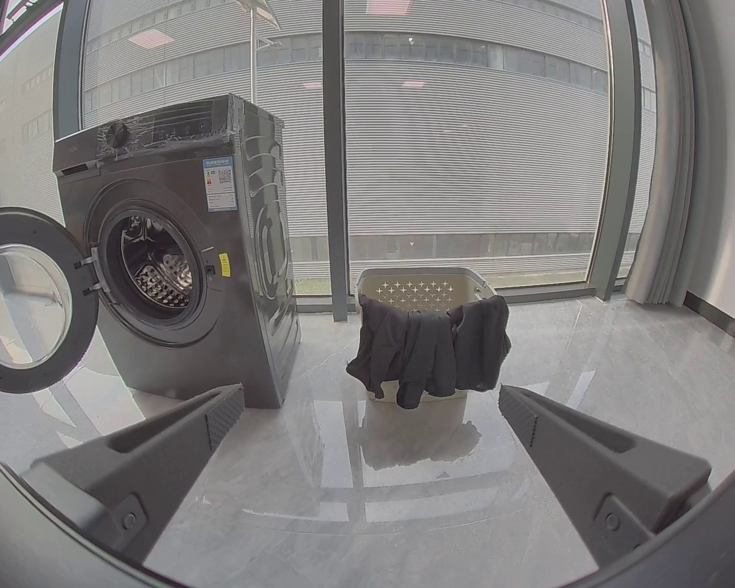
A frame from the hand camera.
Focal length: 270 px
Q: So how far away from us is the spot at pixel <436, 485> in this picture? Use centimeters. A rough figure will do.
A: 58 cm
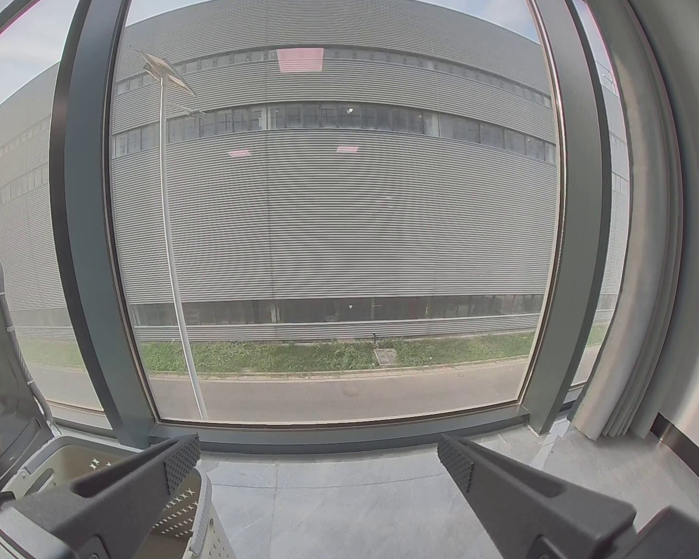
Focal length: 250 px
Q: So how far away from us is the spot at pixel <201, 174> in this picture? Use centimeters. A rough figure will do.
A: 56 cm
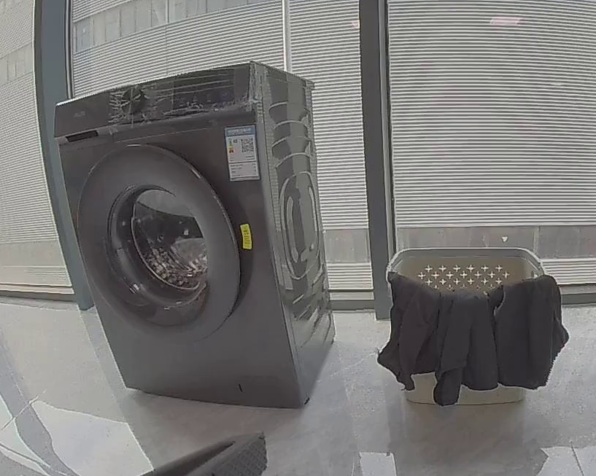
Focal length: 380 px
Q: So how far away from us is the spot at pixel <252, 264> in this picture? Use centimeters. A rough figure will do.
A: 86 cm
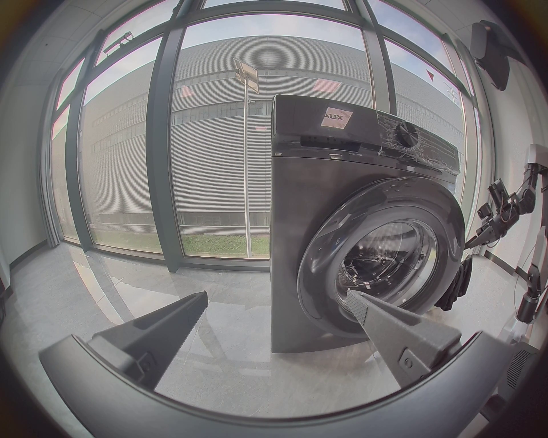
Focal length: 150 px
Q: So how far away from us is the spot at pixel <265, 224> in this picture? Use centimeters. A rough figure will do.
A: 101 cm
